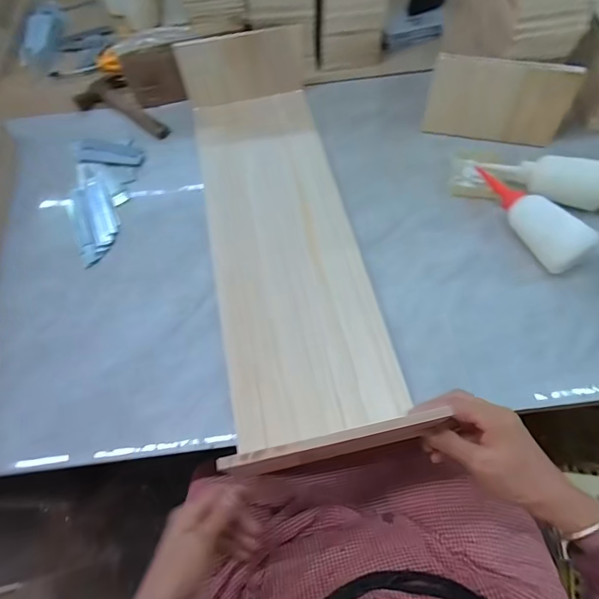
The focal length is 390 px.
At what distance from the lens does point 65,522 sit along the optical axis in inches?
38.03

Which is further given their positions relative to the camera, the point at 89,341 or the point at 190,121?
the point at 190,121

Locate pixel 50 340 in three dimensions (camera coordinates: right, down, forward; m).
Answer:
(-0.315, 0.052, 0.488)

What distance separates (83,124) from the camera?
676 mm

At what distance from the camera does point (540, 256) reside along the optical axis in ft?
1.618

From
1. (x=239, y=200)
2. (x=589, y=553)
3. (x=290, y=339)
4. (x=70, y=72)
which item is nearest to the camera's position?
(x=589, y=553)

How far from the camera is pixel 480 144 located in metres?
0.580

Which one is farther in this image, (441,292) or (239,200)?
(239,200)

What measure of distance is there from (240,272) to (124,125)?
382 mm

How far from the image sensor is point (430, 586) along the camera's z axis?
0.369m

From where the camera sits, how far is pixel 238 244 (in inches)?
21.09

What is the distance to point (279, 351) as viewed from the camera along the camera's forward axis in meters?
0.463

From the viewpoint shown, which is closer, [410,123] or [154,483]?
[410,123]

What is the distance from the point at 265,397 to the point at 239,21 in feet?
1.961

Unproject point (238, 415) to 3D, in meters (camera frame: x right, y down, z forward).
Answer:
(-0.067, 0.128, 0.424)

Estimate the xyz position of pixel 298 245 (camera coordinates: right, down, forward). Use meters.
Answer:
(-0.001, -0.074, 0.534)

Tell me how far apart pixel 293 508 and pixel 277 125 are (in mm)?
576

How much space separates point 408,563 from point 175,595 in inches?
9.53

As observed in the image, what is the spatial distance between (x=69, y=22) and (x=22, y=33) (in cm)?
9.6

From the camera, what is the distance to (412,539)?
446mm

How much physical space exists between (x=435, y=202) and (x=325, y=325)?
0.251 meters

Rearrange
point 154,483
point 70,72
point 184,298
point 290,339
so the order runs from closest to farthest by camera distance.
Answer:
point 290,339
point 184,298
point 70,72
point 154,483

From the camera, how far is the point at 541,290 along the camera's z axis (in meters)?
0.487
